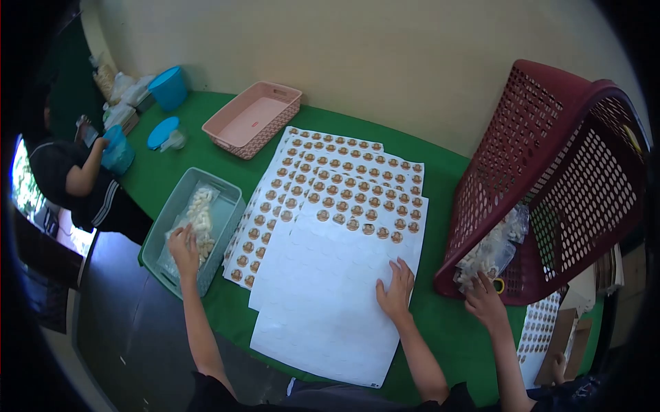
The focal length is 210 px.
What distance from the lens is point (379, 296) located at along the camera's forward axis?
15.96 inches

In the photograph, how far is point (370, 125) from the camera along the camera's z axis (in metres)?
0.72

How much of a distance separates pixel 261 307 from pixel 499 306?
20.60 inches

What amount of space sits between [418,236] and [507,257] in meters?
0.25

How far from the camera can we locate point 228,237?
48.2 centimetres

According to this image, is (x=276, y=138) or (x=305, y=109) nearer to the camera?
(x=276, y=138)

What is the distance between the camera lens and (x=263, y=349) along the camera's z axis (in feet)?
1.23

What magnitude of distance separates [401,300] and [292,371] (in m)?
0.30

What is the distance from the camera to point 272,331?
0.39 meters

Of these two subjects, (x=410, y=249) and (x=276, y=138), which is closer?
(x=410, y=249)

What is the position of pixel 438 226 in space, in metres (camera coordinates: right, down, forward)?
(0.273, 0.072, 0.508)

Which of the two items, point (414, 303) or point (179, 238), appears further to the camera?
point (414, 303)

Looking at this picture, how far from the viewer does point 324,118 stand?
2.382 feet

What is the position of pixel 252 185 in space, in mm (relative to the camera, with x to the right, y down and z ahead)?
(-234, -38, 562)

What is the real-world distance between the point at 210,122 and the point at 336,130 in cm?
45.2

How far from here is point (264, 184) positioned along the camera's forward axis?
56.9cm

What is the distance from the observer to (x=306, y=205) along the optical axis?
21.48 inches

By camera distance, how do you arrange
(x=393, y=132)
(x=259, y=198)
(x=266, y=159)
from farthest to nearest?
(x=393, y=132) > (x=266, y=159) > (x=259, y=198)

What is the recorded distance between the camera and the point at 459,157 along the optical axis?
2.138ft

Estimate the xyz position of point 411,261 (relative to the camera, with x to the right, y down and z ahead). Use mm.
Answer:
(185, 153, 477)

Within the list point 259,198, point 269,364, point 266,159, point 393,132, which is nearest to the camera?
point 269,364

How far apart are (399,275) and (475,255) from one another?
20.8 cm

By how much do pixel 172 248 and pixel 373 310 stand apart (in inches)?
18.46
